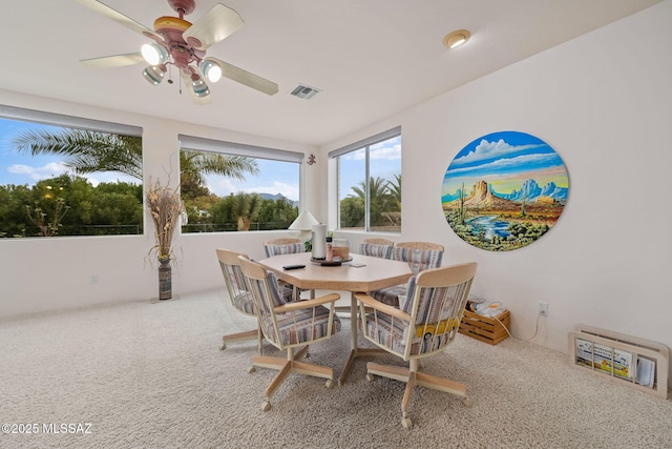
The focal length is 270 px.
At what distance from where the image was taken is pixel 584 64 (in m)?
2.12

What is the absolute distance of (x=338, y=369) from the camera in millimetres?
2033

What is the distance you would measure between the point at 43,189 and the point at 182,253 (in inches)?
67.9

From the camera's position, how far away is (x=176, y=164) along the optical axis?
4.03 metres

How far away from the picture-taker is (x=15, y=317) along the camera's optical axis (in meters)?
3.09

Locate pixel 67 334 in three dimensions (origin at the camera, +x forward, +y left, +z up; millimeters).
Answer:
(2645, 2602, -1069)

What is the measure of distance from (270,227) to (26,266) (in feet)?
10.0

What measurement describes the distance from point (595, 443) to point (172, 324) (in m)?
3.42

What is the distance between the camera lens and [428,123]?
10.8 ft

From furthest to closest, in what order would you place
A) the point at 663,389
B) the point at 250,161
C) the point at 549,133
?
1. the point at 250,161
2. the point at 549,133
3. the point at 663,389

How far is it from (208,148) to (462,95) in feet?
11.9

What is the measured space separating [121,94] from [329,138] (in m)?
2.92

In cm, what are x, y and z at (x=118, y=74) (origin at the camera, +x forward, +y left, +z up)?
(265, 211, 146)

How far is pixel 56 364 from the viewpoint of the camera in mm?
2119

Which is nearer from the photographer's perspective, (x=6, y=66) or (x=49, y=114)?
(x=6, y=66)

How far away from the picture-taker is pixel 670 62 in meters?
1.78

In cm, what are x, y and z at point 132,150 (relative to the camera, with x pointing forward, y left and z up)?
(382, 285, 103)

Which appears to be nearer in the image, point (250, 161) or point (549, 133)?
point (549, 133)

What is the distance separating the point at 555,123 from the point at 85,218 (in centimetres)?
533

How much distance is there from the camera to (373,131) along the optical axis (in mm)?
4152

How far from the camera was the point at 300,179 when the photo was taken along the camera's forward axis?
5324 millimetres

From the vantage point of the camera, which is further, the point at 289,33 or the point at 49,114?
the point at 49,114

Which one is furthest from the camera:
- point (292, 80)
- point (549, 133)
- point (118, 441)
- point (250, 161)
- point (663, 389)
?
point (250, 161)
